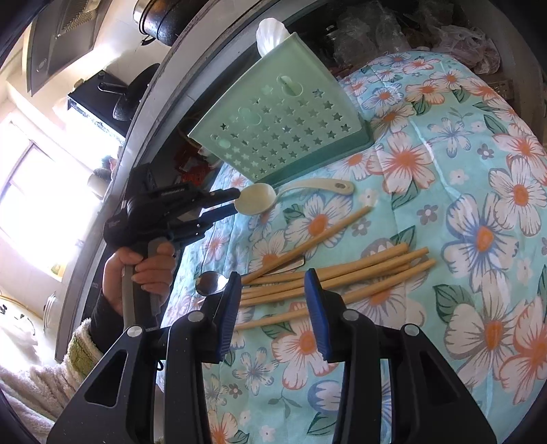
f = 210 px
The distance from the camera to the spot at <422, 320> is 3.7 in.
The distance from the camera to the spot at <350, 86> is 11.3 in.
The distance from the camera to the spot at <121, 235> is 7.6 in.
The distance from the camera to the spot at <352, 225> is 6.5 in.
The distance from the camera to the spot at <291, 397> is 4.6 in.
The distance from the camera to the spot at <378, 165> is 6.6 in.
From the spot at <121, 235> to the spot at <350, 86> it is 15.9 in.
